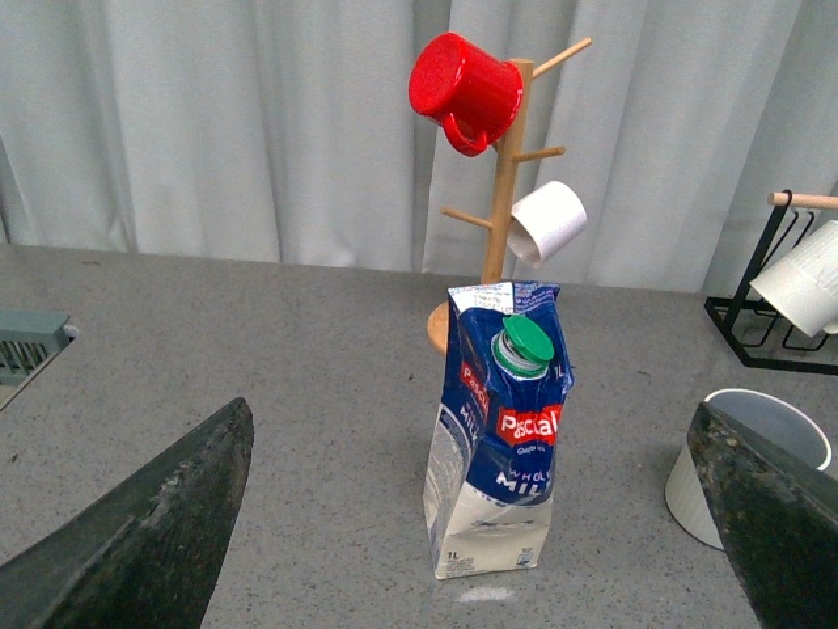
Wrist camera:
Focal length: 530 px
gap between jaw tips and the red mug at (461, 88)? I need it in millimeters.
355 mm away.
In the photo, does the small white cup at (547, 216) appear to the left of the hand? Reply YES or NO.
NO
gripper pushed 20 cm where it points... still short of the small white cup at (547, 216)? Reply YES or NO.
YES
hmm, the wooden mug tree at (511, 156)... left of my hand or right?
The answer is right.
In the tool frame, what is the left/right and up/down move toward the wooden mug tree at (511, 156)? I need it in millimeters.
The sideways and vertical offset from the gripper's axis to the wooden mug tree at (511, 156) is 75 mm to the right and 40 mm down.
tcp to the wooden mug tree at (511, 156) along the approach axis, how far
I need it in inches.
The wooden mug tree at (511, 156) is 16.1 in ahead.
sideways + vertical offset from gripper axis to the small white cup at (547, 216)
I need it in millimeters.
The sideways and vertical offset from the gripper's axis to the small white cup at (547, 216) is 119 mm to the right and 101 mm down.
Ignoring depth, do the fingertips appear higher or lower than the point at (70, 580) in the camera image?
The fingertips are higher in the camera image.
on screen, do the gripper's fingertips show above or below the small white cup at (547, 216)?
In the picture, the gripper's fingertips are below the small white cup at (547, 216).
